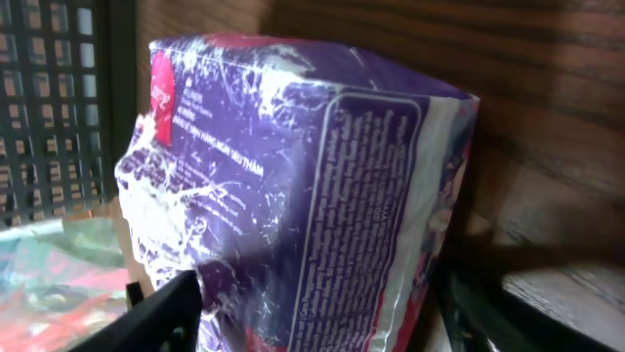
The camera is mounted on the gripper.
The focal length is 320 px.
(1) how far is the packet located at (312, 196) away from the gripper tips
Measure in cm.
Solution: I estimate 4.6 cm.
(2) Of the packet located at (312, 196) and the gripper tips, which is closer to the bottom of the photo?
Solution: The gripper tips are closer to the bottom edge than the packet located at (312, 196).
